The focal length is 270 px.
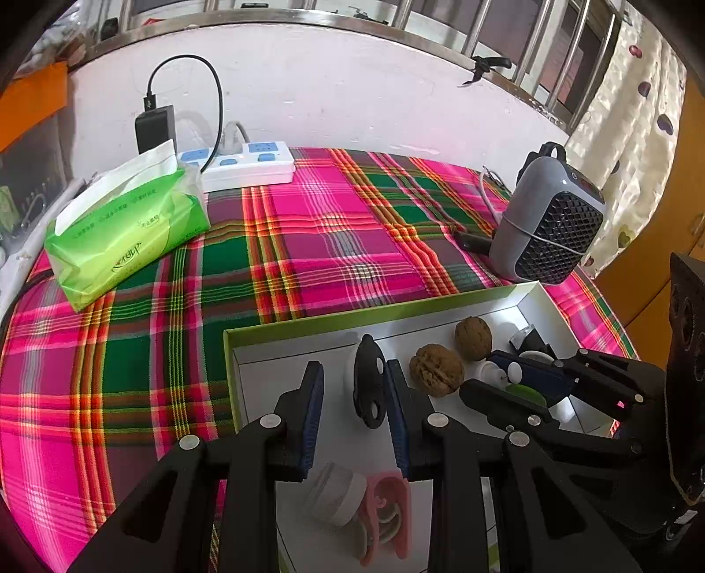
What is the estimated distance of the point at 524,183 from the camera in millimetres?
182

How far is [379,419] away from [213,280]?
13.8cm

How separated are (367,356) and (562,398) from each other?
0.123 metres

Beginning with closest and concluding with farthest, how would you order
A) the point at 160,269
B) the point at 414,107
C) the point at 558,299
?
the point at 160,269 → the point at 558,299 → the point at 414,107

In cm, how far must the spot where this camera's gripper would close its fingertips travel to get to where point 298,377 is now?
3.2

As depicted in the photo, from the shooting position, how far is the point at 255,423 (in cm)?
7.6

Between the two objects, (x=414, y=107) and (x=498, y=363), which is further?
(x=414, y=107)

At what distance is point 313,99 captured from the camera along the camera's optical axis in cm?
31.7

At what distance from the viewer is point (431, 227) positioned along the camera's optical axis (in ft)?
0.879

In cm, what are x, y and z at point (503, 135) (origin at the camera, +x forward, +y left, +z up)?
(42.8, -31.7, 34.5)

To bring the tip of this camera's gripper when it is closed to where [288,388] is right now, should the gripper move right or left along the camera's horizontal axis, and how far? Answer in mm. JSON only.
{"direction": "left", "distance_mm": 34}

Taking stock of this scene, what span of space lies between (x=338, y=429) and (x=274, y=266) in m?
0.117

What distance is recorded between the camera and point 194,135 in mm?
297

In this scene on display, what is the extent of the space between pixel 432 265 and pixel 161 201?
0.227 metres

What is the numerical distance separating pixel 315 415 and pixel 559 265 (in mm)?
263

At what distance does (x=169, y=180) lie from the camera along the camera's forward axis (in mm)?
159

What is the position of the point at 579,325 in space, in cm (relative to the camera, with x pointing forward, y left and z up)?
(23.5, -26.7, -3.0)

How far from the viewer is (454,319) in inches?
7.33

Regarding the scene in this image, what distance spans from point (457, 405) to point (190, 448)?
5.70 inches

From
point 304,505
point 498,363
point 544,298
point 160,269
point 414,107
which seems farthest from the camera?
point 414,107

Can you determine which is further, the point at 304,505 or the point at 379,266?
the point at 379,266

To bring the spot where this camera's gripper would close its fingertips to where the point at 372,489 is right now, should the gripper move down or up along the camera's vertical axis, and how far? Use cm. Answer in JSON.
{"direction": "down", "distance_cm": 4.8}

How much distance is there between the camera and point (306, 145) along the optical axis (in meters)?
0.372

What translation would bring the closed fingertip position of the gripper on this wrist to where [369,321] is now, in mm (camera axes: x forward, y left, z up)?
(15, -9, 23)

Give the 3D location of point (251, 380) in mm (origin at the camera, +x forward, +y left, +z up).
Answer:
(134, 54, -43)

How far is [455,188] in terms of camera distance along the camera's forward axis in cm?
37.1

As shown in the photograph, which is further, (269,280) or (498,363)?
(269,280)
